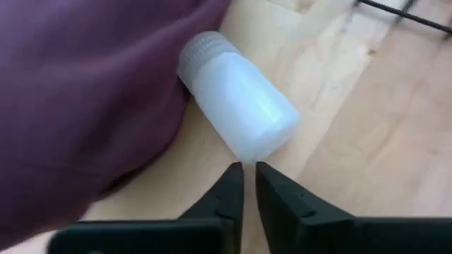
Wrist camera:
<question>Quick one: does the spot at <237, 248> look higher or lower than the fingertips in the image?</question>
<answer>Lower.</answer>
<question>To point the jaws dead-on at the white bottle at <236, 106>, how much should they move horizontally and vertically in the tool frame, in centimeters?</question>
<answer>Left by 0.6 centimeters, then up by 2.9 centimeters.</answer>
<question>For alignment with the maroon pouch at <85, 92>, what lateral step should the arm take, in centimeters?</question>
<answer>Left by 5.6 centimeters.</answer>
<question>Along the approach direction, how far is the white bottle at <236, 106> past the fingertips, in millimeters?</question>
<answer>7 millimeters.</answer>
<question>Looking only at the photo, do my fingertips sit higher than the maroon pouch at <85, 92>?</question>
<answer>No.</answer>
